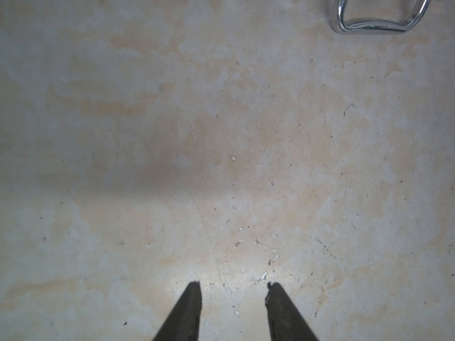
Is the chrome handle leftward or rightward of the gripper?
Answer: Right
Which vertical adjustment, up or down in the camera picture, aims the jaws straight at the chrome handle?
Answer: Up
